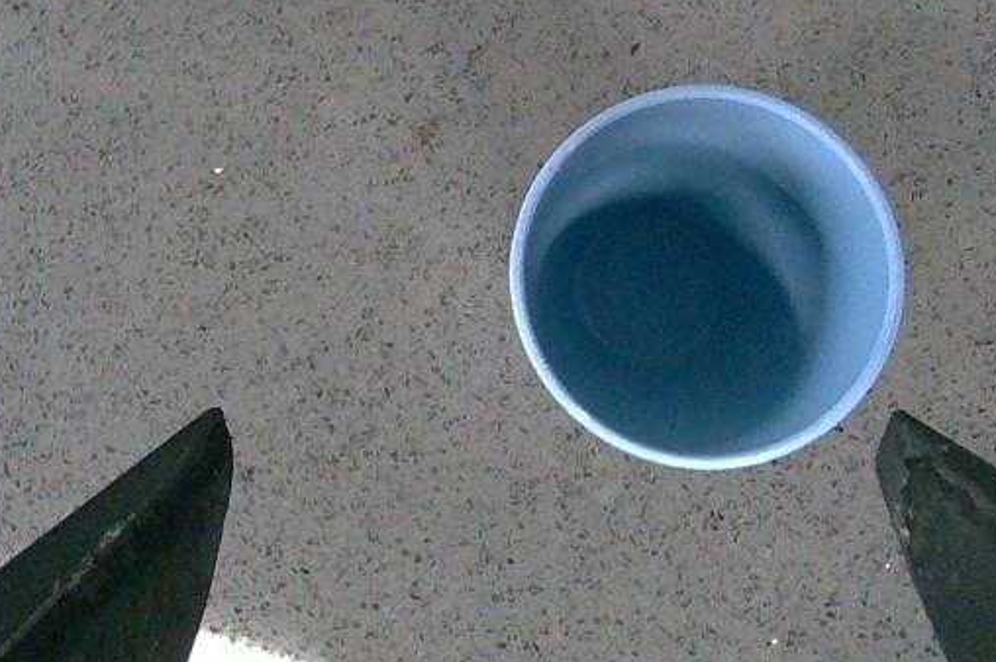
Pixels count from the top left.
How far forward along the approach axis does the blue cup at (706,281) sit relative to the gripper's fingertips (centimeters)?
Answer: 14.3
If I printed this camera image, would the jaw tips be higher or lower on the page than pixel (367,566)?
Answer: higher
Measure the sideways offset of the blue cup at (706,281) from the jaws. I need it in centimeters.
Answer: right by 6.8
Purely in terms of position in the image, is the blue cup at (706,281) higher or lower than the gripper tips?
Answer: higher
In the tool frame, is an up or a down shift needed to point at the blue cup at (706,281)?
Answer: down
